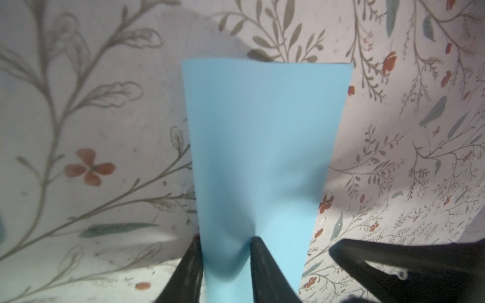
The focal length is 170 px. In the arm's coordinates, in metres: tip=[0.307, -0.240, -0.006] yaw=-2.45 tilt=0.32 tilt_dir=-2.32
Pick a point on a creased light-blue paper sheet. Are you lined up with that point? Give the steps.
Creased light-blue paper sheet: pixel (258, 163)
Spot straight below the gripper: (225, 245)
Error right in the picture: about 0.019 m
Error up in the picture: about 0.043 m
Picture right, in the arm's axes = (cos(yaw), sin(yaw)) = (cos(-2.45), sin(-2.45)) = (-0.770, -0.638)
Picture up, in the arm's axes = (-sin(yaw), cos(yaw)) = (0.638, -0.770)
Move = error right * picture right + error up * picture up = 0.019 * (-0.770, -0.638) + 0.043 * (0.638, -0.770) = (0.013, -0.045) m
New position = tip + move = (0.307, -0.240) + (0.013, -0.045) = (0.320, -0.285) m
Length of the move = sqrt(0.013^2 + (-0.045)^2) = 0.047 m
Lined up (within 0.02 m)? 0.047 >= 0.02, so no
